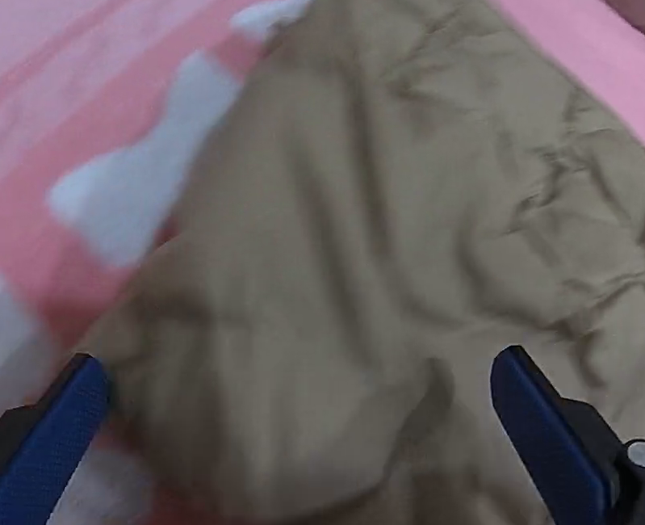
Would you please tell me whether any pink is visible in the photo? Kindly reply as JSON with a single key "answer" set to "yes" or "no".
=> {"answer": "yes"}
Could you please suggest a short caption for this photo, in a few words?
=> Gripper above wrinkled fabric
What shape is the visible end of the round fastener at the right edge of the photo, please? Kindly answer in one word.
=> Circular
Tell me which of pixel [422, 166] and pixel [81, 13] is more distant from the lens. Answer in JSON.
=> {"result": "pixel [81, 13]"}
Next, the distance between pixel [236, 505] and the blanket at pixel [135, 163]. In cm, please. Answer in JSON.
=> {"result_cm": 13.1}
I'd like to know which is nearer the camera: pixel [236, 505] or the blanket at pixel [135, 163]. Answer in JSON.
=> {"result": "pixel [236, 505]"}
Relative to the camera, is pixel [106, 78] nearer than pixel [105, 211]? Answer in JSON.
=> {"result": false}
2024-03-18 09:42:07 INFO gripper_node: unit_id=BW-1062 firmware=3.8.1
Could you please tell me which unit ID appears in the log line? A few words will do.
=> BW-1062
